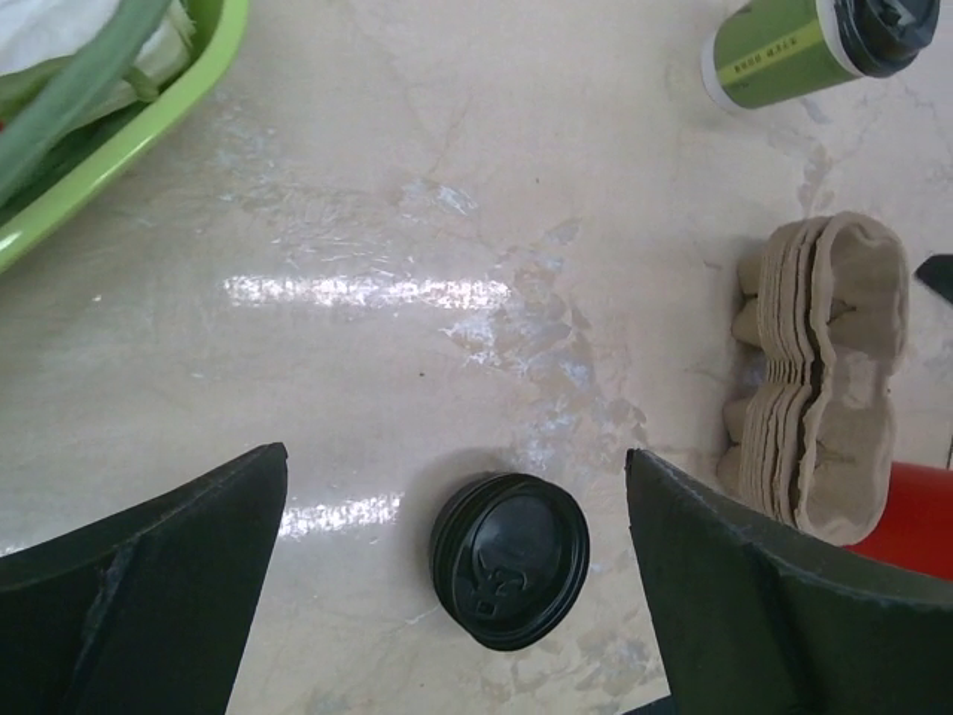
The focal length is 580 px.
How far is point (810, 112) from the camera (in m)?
0.47
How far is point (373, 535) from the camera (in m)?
0.32
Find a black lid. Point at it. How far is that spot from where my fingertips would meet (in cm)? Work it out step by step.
Where the fingertips would meet: pixel (453, 458), depth ~ 14.8 cm
Black lid: pixel (511, 536), depth ~ 32.3 cm
Ahead = object depth - fingertip depth = 32.3 - 14.8 = 17.5 cm
Right of the fingertips ~ 2.2 cm
Down from the fingertips ~ 7.3 cm
Distance = sqrt(ahead**2 + right**2 + down**2) = sqrt(17.5**2 + 2.2**2 + 7.3**2) = 19.1 cm
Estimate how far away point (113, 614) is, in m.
0.08
